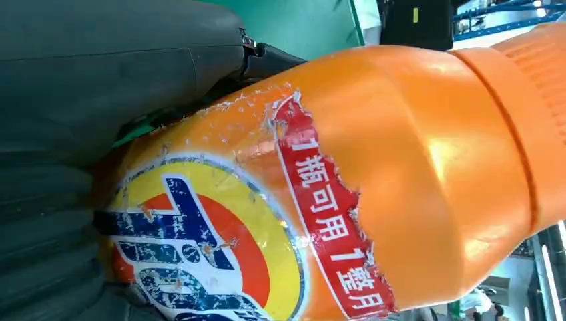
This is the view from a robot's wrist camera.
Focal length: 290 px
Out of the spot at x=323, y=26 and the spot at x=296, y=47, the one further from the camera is the spot at x=323, y=26.
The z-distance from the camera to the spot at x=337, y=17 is 68.7 cm.
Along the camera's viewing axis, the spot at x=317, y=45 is 57.6 cm out.
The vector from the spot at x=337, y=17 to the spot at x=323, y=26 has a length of 10.6 cm.
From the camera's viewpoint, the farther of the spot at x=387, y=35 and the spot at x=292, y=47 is the spot at x=387, y=35.
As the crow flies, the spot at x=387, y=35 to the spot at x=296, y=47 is 63.5 cm.
